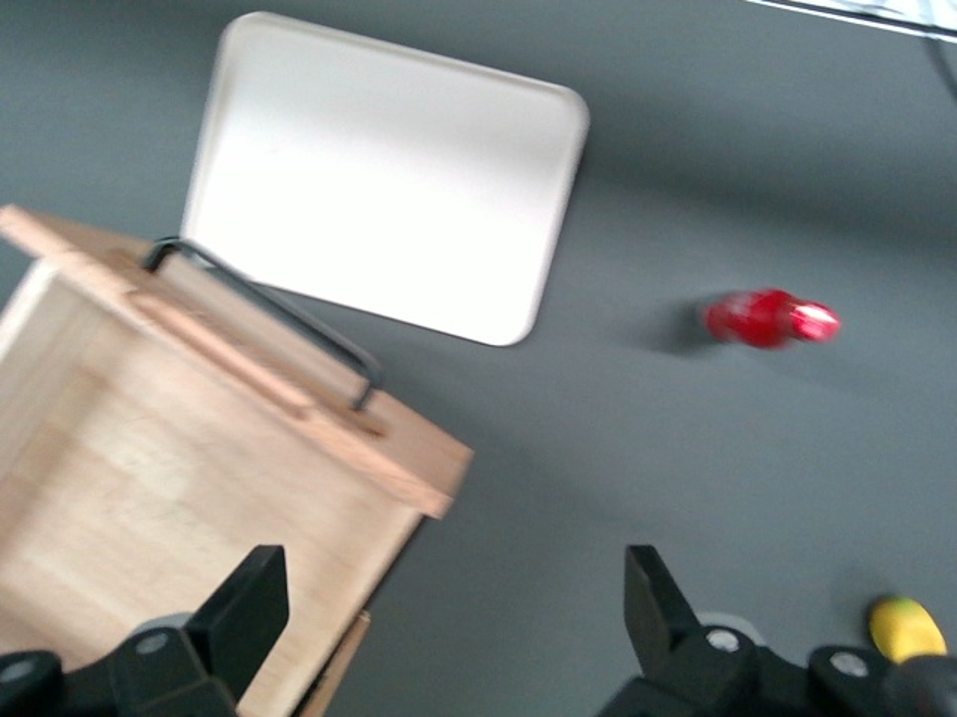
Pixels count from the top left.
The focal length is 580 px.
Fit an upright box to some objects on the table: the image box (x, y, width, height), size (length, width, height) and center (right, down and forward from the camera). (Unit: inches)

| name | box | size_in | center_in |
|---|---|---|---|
| red bottle | [703, 288, 137, 62] | [1.8, 1.8, 7.3] | [9.4, -1.4, 19.7] |

